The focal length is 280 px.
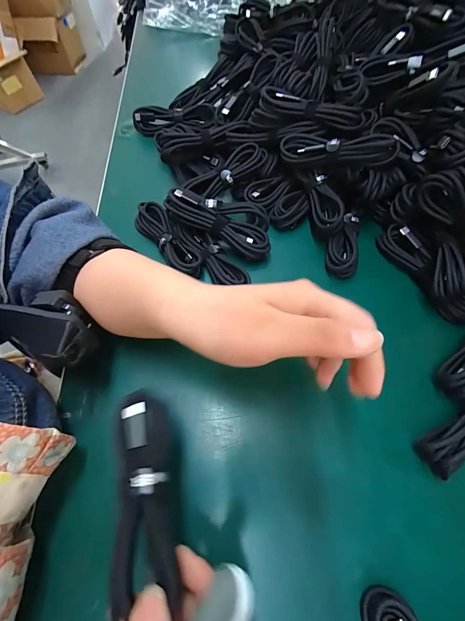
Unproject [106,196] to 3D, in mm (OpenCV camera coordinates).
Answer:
(-157, -141, 348)

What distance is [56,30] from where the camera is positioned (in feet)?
5.995

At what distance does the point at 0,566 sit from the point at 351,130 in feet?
1.435

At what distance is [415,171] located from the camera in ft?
0.908

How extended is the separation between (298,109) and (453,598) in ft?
1.420

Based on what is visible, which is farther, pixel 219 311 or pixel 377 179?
pixel 377 179

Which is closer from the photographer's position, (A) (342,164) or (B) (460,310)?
(B) (460,310)

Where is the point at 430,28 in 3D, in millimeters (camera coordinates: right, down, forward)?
(215, -305, 304)

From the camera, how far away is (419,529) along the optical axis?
214mm

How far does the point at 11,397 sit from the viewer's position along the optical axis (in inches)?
6.94

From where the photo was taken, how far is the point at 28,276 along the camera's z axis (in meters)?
0.201

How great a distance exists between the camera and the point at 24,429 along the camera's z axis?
158mm

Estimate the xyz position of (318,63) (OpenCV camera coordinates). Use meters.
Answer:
(0.102, -0.294, 0.335)

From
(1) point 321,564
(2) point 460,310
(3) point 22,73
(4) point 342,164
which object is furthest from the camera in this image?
(3) point 22,73

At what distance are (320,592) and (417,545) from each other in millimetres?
80

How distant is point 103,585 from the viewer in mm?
187

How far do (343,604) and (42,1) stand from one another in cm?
291.5

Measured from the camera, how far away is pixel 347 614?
19.7 centimetres

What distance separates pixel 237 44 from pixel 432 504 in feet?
1.930

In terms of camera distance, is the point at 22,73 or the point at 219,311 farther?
the point at 22,73

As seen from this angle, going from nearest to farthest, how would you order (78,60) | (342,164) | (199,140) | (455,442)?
(455,442), (342,164), (199,140), (78,60)

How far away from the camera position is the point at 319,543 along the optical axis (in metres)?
0.235

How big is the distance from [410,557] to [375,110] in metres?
0.417
